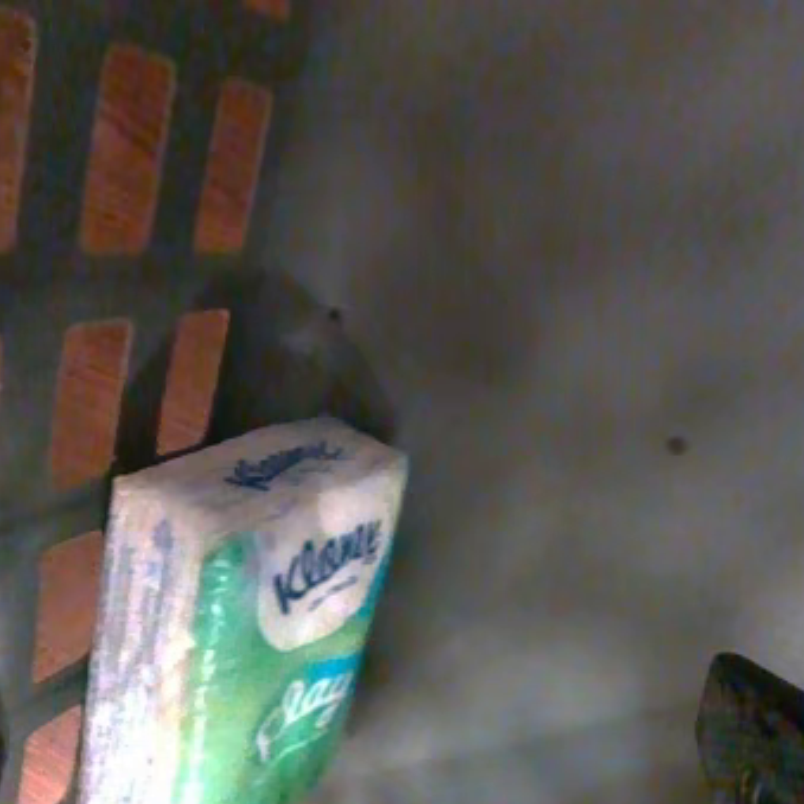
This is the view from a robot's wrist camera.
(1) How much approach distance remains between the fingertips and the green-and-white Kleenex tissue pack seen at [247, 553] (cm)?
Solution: about 2 centimetres
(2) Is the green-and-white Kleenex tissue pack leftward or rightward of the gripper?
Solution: left
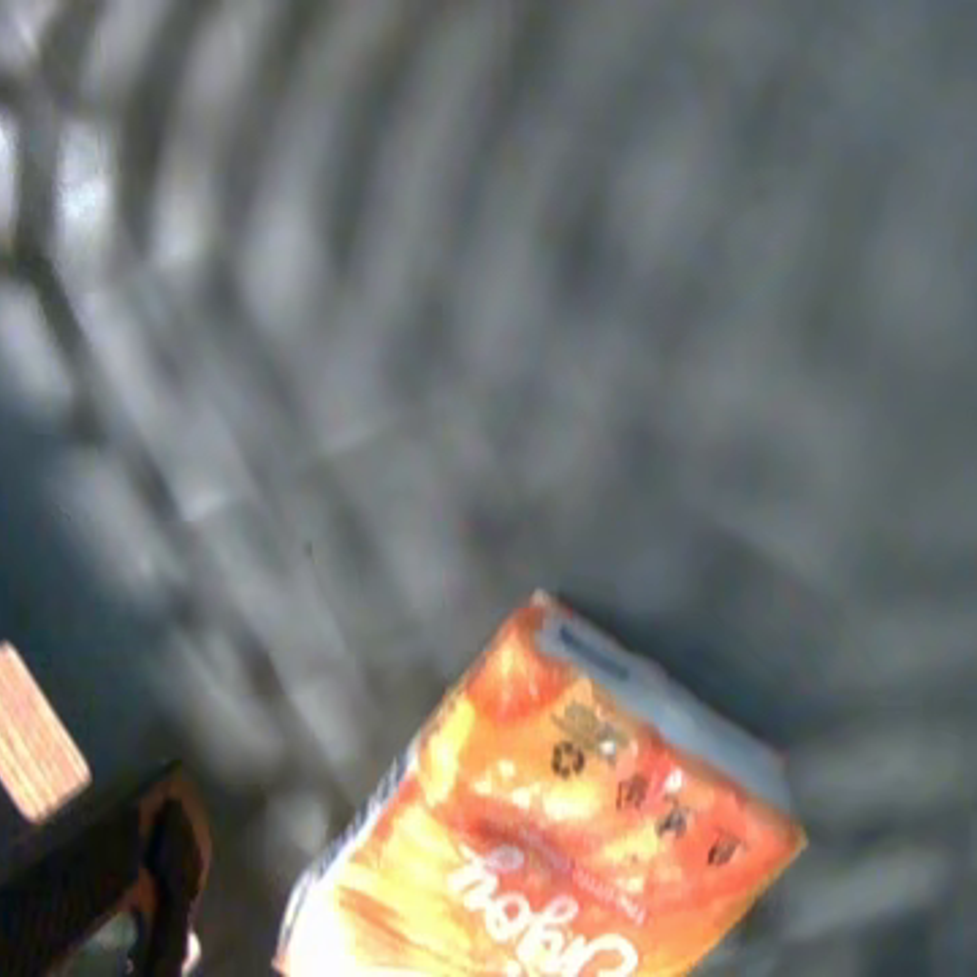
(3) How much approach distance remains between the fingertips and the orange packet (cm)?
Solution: about 2 centimetres
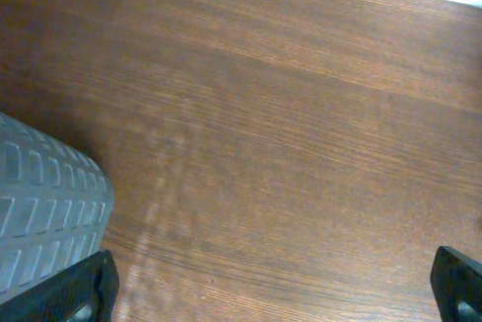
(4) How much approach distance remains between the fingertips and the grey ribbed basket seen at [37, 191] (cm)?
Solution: about 12 centimetres
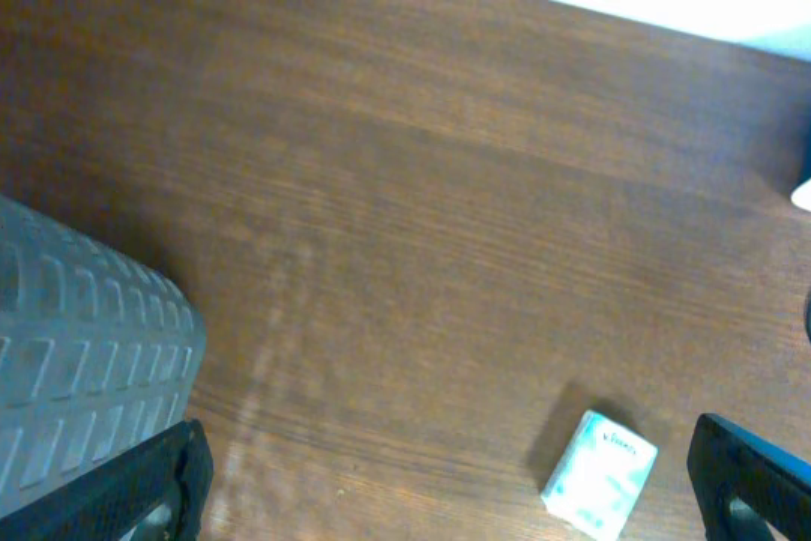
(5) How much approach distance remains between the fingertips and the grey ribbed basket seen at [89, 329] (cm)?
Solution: about 12 centimetres
